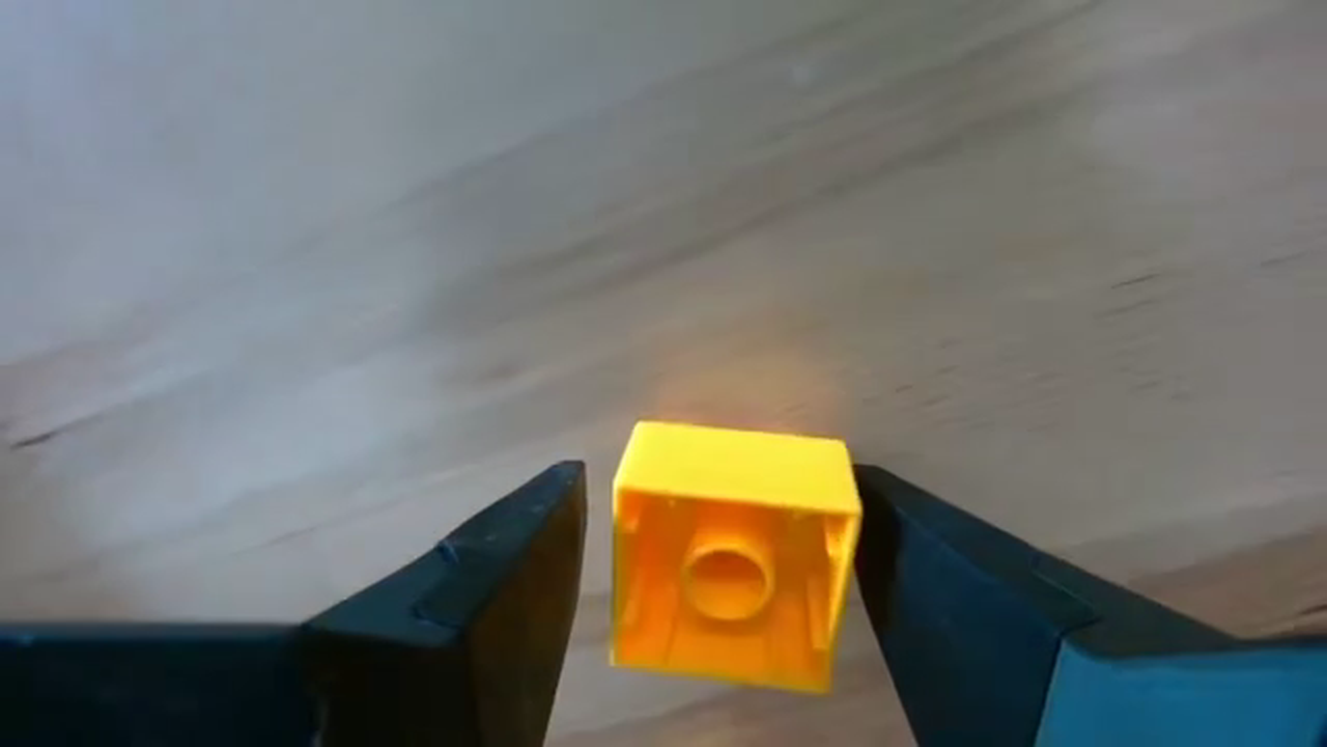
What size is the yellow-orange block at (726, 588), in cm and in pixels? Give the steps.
True span ~ 3.5 cm
Edge pixels: (717, 676), (744, 433)
Apparent span = sqrt((744 - 717)**2 + (676 - 433)**2) = 244 px
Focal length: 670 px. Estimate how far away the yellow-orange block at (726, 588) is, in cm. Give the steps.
Depth = focal length * true span / apparent span = 670 * 3.5 / 244 = 9.6 cm
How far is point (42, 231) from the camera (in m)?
0.111
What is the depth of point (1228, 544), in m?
0.105
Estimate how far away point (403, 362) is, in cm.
11.2
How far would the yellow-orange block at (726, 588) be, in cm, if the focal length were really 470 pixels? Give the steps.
Depth = focal length * true span / apparent span = 470 * 3.5 / 244 = 6.7 cm
